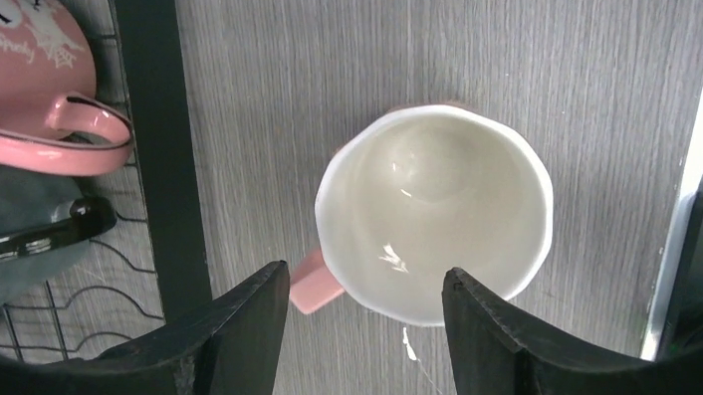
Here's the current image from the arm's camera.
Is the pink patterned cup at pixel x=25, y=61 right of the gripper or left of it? Left
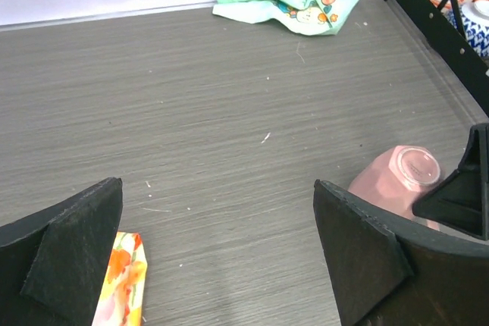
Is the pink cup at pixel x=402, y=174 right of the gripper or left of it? Right
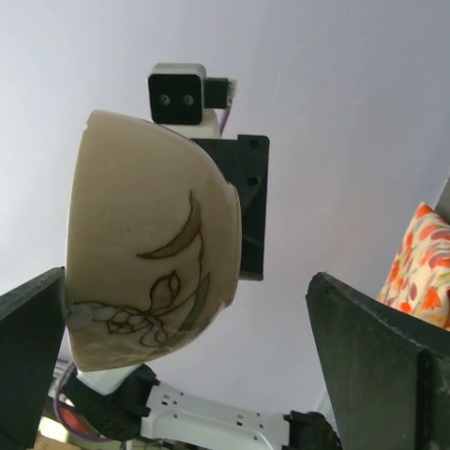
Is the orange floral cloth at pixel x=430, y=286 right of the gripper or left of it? Right
